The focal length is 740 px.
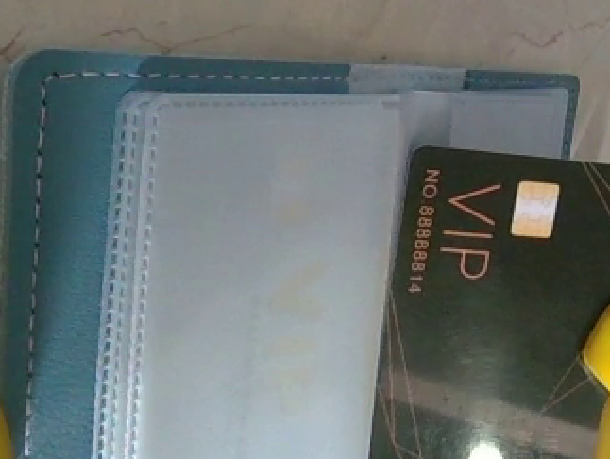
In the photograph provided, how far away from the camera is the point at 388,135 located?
12.9 cm

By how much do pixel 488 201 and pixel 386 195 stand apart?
0.071 feet

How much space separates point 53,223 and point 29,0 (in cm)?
2.8

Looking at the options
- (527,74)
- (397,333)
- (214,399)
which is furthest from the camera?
(527,74)

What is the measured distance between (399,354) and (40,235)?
77 millimetres

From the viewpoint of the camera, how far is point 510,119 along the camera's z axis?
0.545 ft

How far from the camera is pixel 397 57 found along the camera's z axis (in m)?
0.145

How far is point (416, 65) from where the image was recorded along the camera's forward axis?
0.149 metres

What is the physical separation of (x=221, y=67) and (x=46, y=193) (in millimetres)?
30

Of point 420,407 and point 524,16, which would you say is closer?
point 420,407

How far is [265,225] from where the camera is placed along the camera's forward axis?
0.112 meters

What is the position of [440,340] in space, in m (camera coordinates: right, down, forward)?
(0.026, 0.021, 0.147)

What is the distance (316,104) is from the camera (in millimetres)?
114

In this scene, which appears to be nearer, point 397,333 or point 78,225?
point 78,225

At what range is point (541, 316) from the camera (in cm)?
15.1

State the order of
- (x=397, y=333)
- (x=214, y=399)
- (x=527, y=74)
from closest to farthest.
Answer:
1. (x=214, y=399)
2. (x=397, y=333)
3. (x=527, y=74)

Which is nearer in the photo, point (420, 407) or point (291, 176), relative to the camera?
point (291, 176)

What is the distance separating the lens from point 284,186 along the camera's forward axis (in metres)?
0.113

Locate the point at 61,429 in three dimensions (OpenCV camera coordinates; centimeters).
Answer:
(-3.2, 2.6, 10.1)

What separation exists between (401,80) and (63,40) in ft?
0.220

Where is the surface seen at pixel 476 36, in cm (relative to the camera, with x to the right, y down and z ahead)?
(3.9, -4.4, 16.5)

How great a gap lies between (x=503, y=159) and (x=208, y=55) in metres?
0.061

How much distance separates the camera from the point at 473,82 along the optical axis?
0.158m
